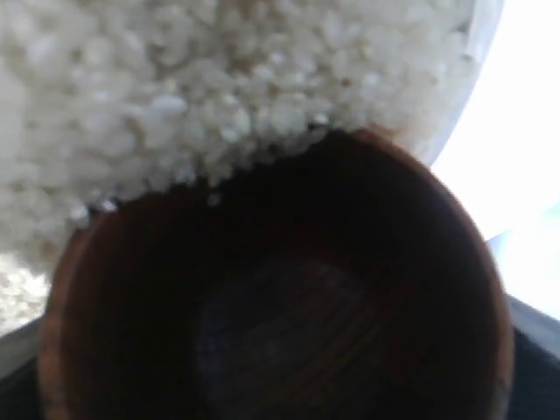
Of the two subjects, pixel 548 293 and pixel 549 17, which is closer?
pixel 549 17

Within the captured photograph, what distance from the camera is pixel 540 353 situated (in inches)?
2.65

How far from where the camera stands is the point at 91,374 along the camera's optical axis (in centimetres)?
7.3

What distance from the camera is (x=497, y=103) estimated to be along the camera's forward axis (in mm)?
184

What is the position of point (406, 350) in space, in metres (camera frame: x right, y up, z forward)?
(0.029, -0.036, 0.098)

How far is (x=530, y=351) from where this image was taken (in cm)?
6.9

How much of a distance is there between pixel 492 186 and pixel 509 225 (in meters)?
0.115

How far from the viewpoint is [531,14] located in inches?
5.75

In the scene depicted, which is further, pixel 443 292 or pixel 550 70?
pixel 550 70

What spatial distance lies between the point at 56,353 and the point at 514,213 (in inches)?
13.48

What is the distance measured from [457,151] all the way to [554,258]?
1.524ft

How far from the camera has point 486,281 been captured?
0.074 metres

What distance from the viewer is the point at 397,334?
0.334 ft

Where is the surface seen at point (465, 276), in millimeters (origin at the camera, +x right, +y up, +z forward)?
(34, -15, 79)

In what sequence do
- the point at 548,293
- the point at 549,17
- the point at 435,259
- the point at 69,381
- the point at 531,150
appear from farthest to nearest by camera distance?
the point at 548,293
the point at 531,150
the point at 549,17
the point at 435,259
the point at 69,381

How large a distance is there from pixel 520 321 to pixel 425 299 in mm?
21

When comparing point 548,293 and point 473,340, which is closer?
point 473,340

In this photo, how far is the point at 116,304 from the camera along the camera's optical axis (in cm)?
8.5

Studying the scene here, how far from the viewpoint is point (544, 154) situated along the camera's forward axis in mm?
261

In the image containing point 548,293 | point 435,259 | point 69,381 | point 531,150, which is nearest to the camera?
point 69,381

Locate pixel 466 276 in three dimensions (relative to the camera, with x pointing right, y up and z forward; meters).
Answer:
(0.034, -0.015, 0.079)
